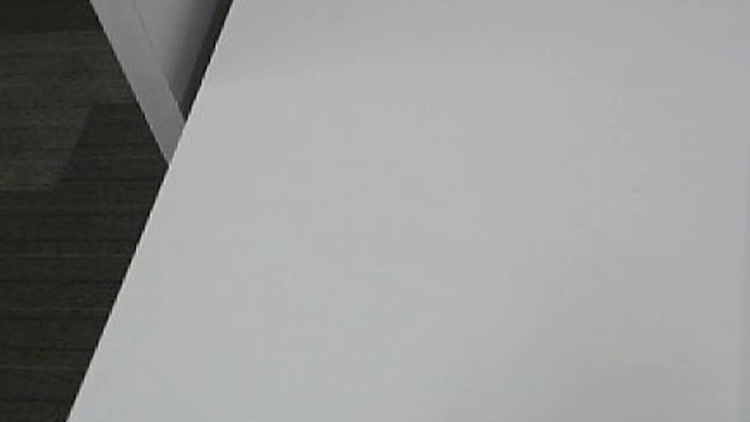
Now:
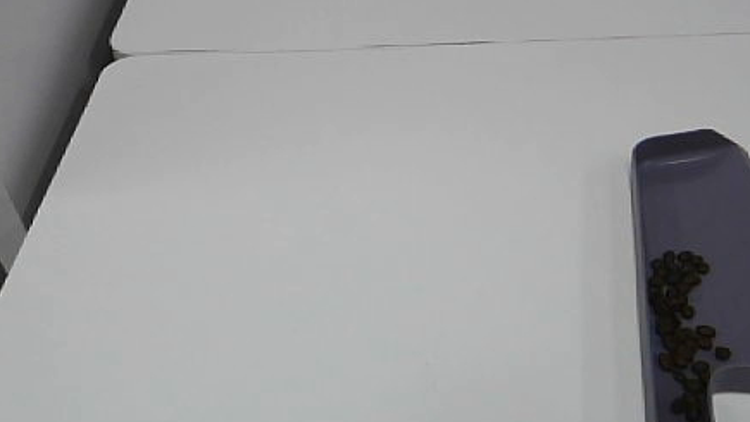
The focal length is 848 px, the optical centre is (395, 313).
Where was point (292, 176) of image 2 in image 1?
[441, 63]
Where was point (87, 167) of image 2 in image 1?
[239, 55]
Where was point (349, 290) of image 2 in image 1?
[499, 183]
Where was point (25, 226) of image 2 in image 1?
[182, 115]
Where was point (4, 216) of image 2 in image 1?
[162, 102]
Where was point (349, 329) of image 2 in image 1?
[499, 223]
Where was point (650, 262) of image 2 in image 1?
out of view
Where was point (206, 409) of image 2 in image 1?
[358, 297]
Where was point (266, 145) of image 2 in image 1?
[415, 31]
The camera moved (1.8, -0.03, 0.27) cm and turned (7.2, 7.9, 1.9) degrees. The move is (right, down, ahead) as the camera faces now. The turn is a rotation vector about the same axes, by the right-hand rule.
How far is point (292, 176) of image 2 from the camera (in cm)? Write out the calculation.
In image 1: (441, 63)
Lens distortion: small
With the camera's turn undone = (441, 63) rotated by (-7.2, -7.9, -1.9) degrees = (318, 175)
Parallax in x = 318 - 292 = 26 px
Pixels from centre = 318 - 395 = -77 px
Depth = (focal length × move right - pixels from centre × move ahead) / parallax = (848 × 1.8 - (-77) × 0.27) / 26 = (1526.4 - (-20.79)) / 26 = 1547.19 / 26 = 59.5 cm
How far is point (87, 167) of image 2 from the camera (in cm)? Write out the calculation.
In image 1: (239, 55)
Lens distortion: small
With the camera's turn undone = (239, 55) rotated by (-7.2, -7.9, -1.9) degrees = (114, 168)
Parallax in x = 114 - 87 = 27 px
Pixels from centre = 114 - 395 = -281 px
Depth = (focal length × move right - pixels from centre × move ahead) / parallax = (848 × 1.8 - (-281) × 0.27) / 27 = (1526.4 - (-75.87)) / 27 = 1602.27 / 27 = 59.3 cm
